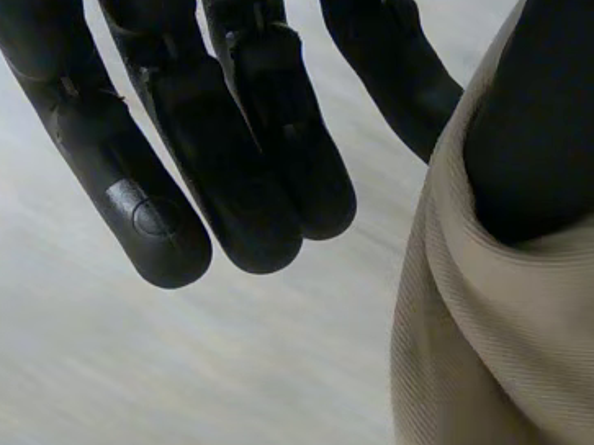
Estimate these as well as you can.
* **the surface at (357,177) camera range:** 58.6 cm
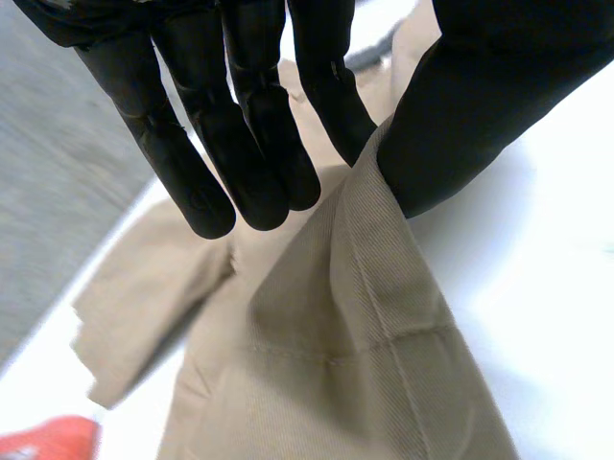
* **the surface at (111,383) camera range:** 34.7 cm
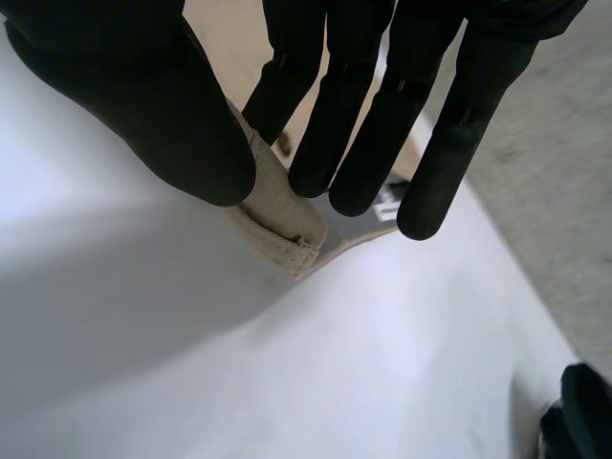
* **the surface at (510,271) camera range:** 54.3 cm
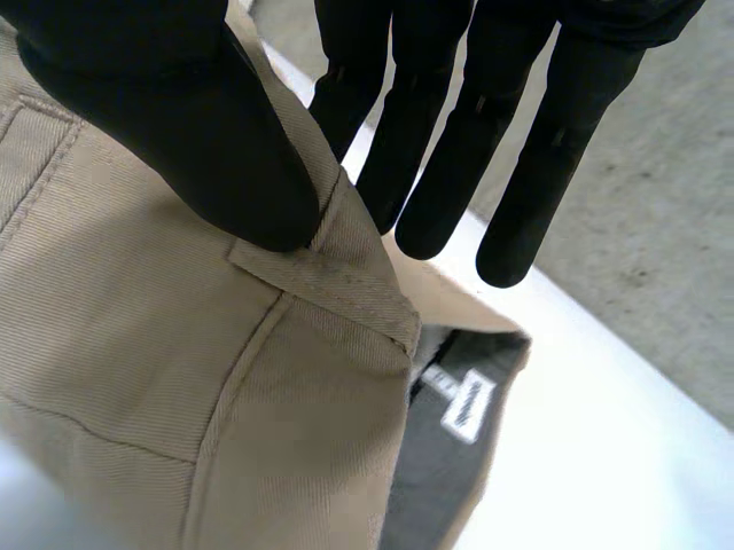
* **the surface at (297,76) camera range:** 73.9 cm
